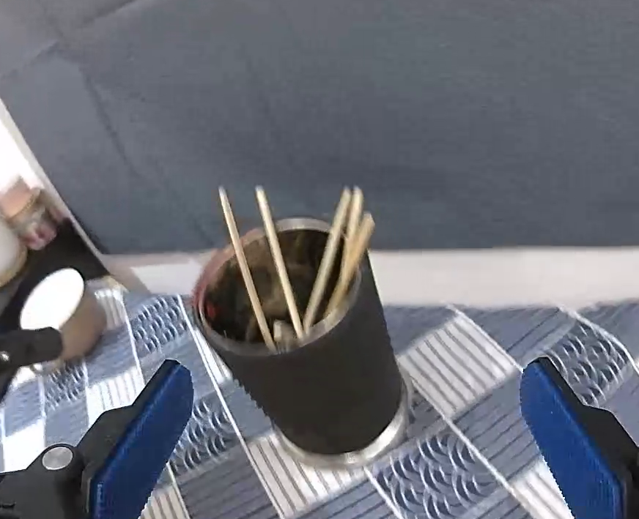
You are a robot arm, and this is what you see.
Q1. Is the separation between the spot at column 543, row 239 and the camera under 0.2 meters?
A1. no

Q2. From the camera, how far is the dark cylindrical metal-rimmed holder @ column 305, row 350 (m)? Number only.
A2. 0.222

Q3. What's the range from the camera to the spot at column 179, row 168 (m)? Number only.
A3. 0.454

Q4. What's the depth to the spot at column 211, row 455 (m)? Number only.
A4. 0.359

